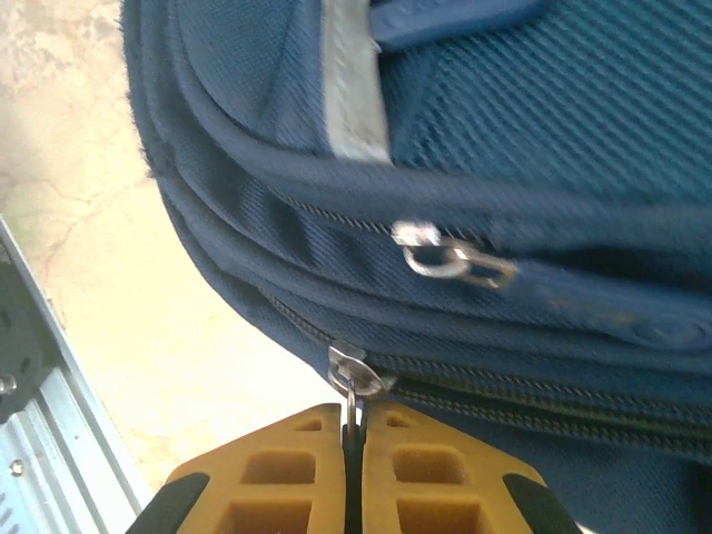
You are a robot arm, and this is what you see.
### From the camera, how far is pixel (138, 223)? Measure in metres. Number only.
0.239

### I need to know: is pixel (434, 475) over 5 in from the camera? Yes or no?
No

